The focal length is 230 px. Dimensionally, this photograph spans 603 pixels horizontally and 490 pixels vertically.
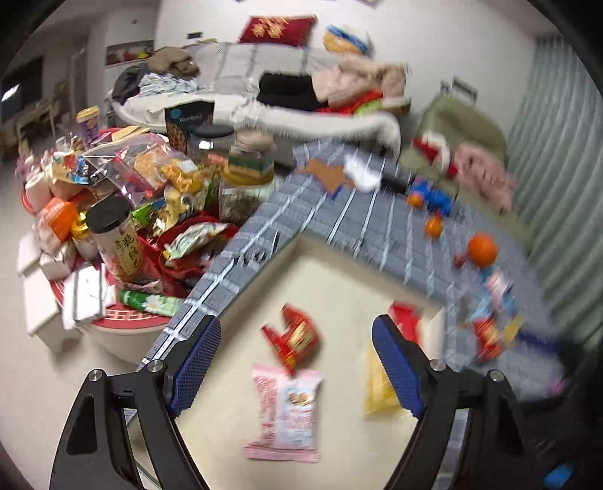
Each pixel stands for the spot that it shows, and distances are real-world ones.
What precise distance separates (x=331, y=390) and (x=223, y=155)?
0.570m

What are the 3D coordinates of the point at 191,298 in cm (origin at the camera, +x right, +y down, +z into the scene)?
(-10.5, 4.1, 21.5)

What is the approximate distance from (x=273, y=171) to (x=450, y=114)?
1580 mm

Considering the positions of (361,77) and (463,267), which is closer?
(463,267)

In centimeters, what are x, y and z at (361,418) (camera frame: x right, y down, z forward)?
(5.7, 14.0, 16.0)

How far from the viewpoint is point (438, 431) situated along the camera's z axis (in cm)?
4.2

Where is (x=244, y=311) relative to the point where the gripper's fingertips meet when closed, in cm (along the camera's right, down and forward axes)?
(-4.6, 1.5, 7.4)

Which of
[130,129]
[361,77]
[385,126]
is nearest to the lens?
[130,129]

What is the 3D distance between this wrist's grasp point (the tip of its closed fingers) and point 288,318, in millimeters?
72

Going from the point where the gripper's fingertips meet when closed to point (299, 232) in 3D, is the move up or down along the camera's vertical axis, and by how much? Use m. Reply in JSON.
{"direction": "up", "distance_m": 0.064}

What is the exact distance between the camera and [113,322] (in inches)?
13.34

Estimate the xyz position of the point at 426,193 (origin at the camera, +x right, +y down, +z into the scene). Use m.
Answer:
(0.324, -0.158, 0.491)

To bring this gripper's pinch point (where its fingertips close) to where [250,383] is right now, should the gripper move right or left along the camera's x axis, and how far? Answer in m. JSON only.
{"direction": "left", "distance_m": 0.037}

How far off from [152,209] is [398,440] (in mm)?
593

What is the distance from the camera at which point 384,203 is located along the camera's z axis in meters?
0.437

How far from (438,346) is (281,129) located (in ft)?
4.227

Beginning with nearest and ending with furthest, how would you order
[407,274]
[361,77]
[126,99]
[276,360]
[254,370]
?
[254,370] → [276,360] → [407,274] → [361,77] → [126,99]

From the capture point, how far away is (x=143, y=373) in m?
0.063

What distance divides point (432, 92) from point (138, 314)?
187.9 centimetres

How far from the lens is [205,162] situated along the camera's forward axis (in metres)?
0.546

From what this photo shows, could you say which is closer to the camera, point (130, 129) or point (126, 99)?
point (130, 129)

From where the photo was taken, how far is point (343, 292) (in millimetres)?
257

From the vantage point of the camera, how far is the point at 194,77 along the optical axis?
1579mm

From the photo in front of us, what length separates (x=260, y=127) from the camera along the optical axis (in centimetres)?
120.5

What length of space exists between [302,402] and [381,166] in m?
0.600

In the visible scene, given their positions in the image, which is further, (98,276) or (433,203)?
(433,203)

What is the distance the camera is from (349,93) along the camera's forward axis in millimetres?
1105
